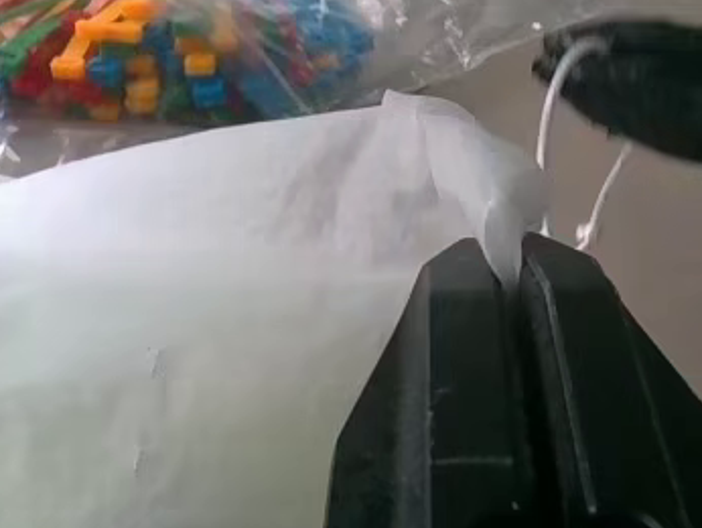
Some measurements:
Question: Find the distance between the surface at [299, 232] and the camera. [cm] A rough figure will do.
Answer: It's roughly 13cm from the lens.

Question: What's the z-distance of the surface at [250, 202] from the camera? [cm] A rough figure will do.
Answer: Approximately 13cm.

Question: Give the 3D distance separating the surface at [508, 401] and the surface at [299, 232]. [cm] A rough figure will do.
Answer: About 7cm apart.

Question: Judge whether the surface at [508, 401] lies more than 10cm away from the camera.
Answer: Nope

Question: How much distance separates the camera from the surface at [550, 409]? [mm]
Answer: That's 66mm.

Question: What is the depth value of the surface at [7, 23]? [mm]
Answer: 256mm from the camera.

